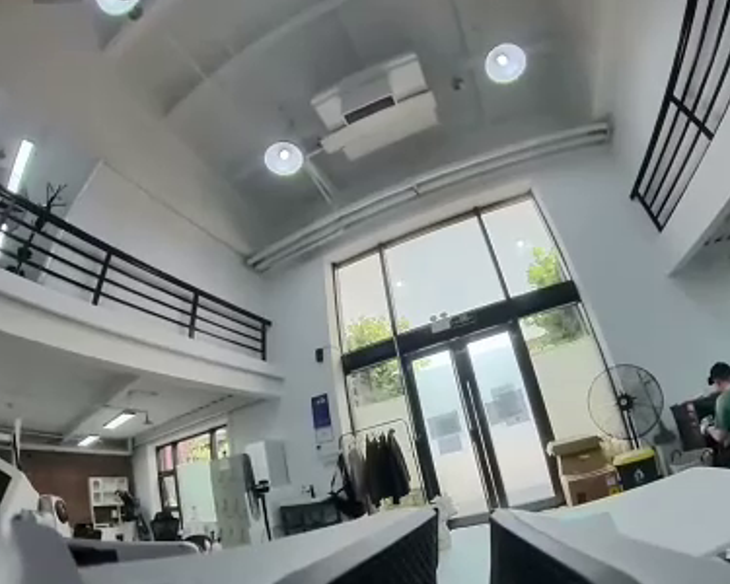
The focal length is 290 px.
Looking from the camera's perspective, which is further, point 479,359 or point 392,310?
point 392,310

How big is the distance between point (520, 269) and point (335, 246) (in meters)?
2.989

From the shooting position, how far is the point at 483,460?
113.72 inches

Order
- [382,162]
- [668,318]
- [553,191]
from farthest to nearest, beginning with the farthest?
[382,162] → [553,191] → [668,318]

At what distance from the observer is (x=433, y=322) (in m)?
3.982

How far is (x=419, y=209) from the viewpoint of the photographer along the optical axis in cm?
461.5

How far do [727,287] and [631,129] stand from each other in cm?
239.9

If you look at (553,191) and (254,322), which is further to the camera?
(254,322)

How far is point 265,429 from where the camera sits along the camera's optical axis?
4419 mm

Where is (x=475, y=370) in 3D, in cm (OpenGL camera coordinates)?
(137.5, -97.4, -344.3)

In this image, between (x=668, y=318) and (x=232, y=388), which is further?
(x=232, y=388)

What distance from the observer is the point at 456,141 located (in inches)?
183.42

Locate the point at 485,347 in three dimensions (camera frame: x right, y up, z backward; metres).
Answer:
(1.524, -0.680, -3.516)

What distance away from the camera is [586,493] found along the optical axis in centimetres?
161.4

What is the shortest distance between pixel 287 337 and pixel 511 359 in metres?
3.462

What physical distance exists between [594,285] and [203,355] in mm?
4937

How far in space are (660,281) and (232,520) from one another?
6.629 m

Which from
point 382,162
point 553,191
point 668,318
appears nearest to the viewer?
point 668,318

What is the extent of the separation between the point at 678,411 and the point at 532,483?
1.823 meters

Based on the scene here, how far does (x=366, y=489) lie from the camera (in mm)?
2916

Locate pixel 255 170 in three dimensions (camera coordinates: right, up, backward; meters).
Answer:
(-1.808, 1.986, -4.979)

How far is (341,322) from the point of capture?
4.842 metres

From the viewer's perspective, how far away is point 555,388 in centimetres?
281.7
